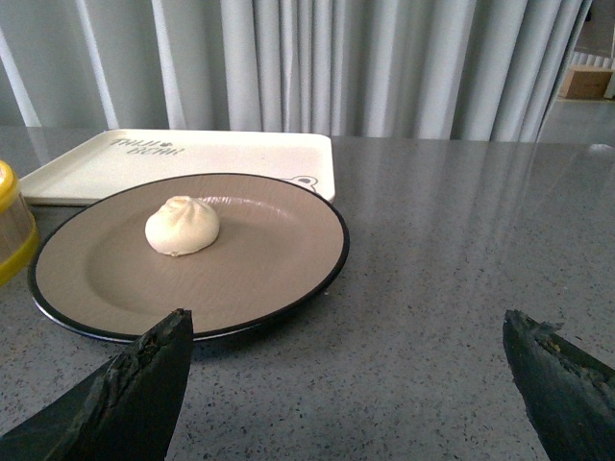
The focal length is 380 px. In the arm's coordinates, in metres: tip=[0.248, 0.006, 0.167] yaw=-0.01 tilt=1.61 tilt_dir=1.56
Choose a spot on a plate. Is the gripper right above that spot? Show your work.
Plate: at (99, 280)
Where the gripper would land: below the image
Offset right in the image ≈ -0.154 m
Offset up in the image ≈ 0.138 m
Image right, in the arm's axes = (cos(yaw), sin(yaw)) = (cos(-0.01), sin(-0.01)) = (1.000, -0.010)
Image up, in the arm's axes = (-sin(yaw), cos(yaw)) = (0.010, 1.000)
Move = offset right × image right + offset up × image up = -0.154 × (1.000, -0.010) + 0.138 × (0.010, 1.000) = (-0.153, 0.140) m
New position = tip + move = (0.248, 0.006) + (-0.153, 0.140) = (0.095, 0.146) m
Length of the move = √((-0.153)² + 0.140²) = 0.207 m
Lined up (within 0.02 m)? 0.207 ≥ 0.02, so no
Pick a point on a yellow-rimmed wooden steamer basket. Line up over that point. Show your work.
Yellow-rimmed wooden steamer basket: at (17, 228)
Where the gripper would land: below the image
Offset right in the image ≈ -0.257 m
Offset up in the image ≈ 0.208 m
Image right, in the arm's axes = (cos(yaw), sin(yaw)) = (cos(-0.01), sin(-0.01)) = (1.000, -0.010)
Image up, in the arm's axes = (-sin(yaw), cos(yaw)) = (0.010, 1.000)
Move = offset right × image right + offset up × image up = -0.257 × (1.000, -0.010) + 0.208 × (0.010, 1.000) = (-0.255, 0.211) m
New position = tip + move = (0.248, 0.006) + (-0.255, 0.211) = (-0.007, 0.217) m
Length of the move = √((-0.255)² + 0.211²) = 0.331 m
Already lined up (within 0.02 m)? 0.331 ≥ 0.02, so no
